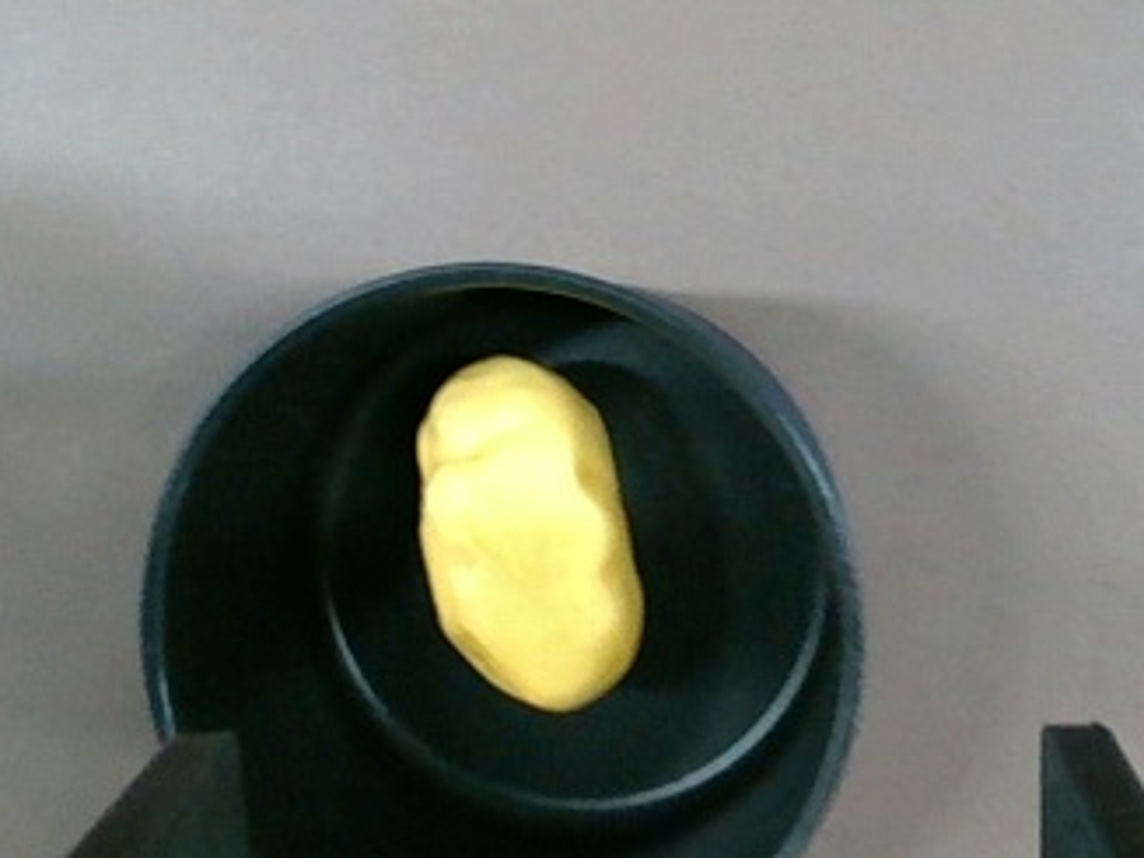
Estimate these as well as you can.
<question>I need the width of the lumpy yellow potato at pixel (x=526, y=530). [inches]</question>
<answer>2.0 in</answer>
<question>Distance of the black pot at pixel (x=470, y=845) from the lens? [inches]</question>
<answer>14.3 in</answer>
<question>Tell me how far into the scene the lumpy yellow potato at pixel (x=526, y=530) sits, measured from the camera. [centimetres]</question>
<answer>33.7 cm</answer>
